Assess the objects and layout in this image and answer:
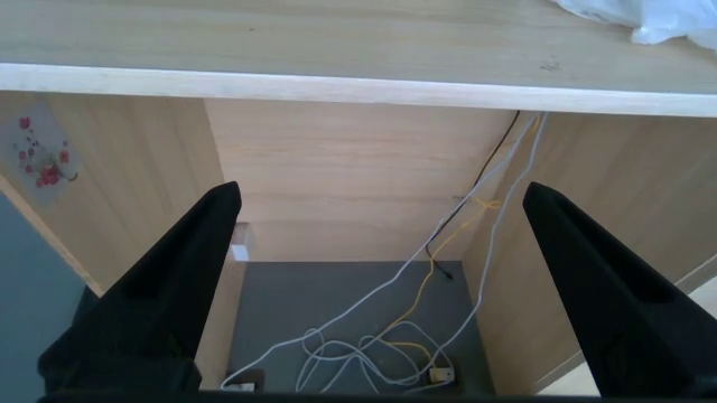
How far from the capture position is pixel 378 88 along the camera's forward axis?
231 mm

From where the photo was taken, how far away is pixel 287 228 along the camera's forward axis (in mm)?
1146

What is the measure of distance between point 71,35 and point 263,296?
3.352ft

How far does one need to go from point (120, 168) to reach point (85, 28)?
0.274 metres

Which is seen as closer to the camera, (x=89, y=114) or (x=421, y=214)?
(x=89, y=114)

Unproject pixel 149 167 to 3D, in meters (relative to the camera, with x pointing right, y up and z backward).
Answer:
(-0.320, 0.067, -0.575)

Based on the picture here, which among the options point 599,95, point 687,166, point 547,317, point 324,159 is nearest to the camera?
point 599,95

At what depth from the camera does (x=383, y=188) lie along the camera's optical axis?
3.399 feet

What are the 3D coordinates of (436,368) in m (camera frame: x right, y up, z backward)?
(0.228, -0.458, -1.081)

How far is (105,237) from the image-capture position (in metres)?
0.465

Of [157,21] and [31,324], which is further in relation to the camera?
[31,324]

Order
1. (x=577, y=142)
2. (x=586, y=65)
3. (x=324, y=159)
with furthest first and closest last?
(x=324, y=159) > (x=577, y=142) > (x=586, y=65)

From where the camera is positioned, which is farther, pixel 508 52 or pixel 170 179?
pixel 170 179

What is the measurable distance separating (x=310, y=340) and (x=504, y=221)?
2.143 feet

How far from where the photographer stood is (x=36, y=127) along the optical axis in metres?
0.356

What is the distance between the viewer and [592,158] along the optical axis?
2.282 ft

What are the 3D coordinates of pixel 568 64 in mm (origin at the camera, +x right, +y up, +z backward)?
(156, 108, -274)

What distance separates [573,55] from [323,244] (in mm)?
990

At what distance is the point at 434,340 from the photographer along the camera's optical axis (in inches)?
44.72

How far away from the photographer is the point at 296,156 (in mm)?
938

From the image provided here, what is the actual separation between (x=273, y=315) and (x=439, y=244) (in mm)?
574

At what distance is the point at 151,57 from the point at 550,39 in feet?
0.986

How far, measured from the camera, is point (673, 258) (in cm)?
53.7
